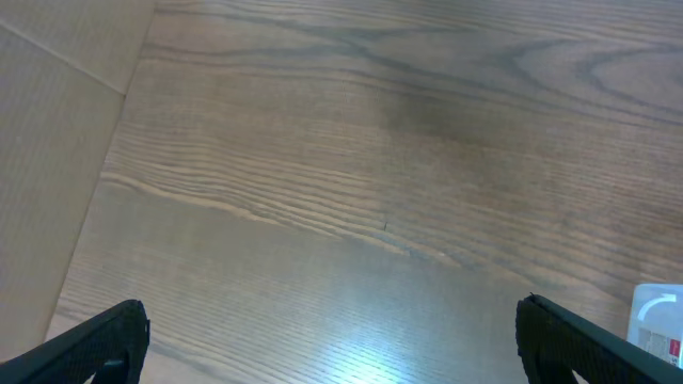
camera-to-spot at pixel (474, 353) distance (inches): 14
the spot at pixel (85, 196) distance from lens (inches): 19
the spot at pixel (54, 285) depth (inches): 19
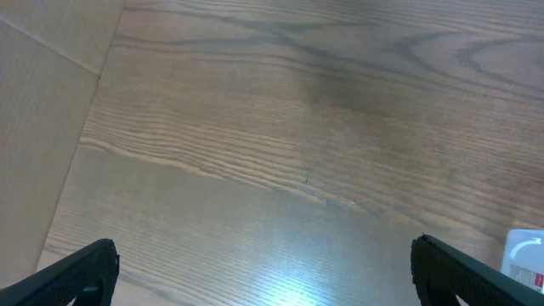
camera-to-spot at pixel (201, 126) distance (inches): 18
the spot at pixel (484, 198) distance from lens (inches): 14
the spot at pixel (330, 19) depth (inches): 18
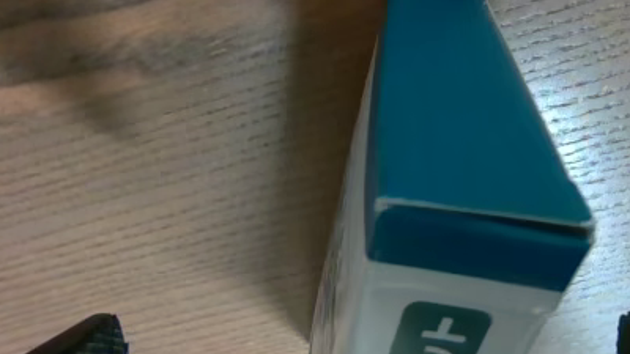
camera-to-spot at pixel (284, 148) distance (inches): 5
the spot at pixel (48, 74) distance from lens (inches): 5
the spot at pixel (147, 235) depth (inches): 6
